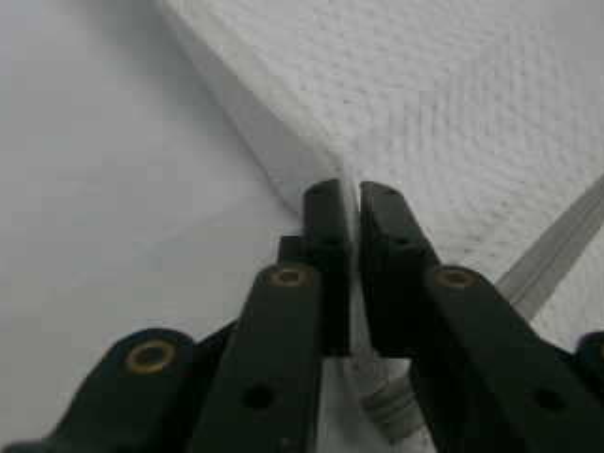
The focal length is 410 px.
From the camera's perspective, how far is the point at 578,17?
0.168 meters

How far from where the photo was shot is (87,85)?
112mm

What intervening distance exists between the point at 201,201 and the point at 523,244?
0.092 m

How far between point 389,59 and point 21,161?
0.111 metres

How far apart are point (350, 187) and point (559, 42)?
12.6 cm

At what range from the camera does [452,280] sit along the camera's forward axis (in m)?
0.074

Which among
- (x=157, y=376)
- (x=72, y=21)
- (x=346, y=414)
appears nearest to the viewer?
(x=157, y=376)

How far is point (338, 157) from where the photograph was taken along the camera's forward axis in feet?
0.337

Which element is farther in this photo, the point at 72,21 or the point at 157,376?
the point at 72,21

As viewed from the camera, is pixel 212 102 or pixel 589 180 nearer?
pixel 212 102

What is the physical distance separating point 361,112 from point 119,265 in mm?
81

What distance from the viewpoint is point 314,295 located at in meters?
0.070

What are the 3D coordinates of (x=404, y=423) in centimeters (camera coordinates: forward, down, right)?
(9.1, 4.4, 2.3)

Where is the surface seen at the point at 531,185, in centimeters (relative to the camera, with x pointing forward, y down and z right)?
(13.6, -1.4, 7.8)

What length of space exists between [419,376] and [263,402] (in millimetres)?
36

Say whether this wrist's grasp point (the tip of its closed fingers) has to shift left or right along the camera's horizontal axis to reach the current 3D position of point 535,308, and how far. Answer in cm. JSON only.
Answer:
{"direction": "right", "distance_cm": 5.4}

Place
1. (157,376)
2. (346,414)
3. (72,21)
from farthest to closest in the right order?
(72,21) → (346,414) → (157,376)

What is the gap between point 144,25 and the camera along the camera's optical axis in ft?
0.397

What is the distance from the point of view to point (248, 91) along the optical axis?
10.3 cm

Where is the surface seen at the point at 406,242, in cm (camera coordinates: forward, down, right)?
(8.0, 0.3, 2.1)

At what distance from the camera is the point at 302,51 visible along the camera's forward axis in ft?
0.426

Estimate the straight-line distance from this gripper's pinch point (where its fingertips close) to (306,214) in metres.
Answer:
0.019

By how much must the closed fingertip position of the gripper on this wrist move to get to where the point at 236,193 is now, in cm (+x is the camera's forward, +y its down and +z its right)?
(0.5, -0.4, -2.7)

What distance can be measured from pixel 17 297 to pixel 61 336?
0.013m

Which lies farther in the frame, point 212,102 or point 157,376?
point 212,102

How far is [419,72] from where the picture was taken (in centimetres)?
13.7

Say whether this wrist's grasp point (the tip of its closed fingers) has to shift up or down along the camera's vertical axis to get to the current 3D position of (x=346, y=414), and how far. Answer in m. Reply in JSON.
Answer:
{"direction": "down", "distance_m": 0.046}
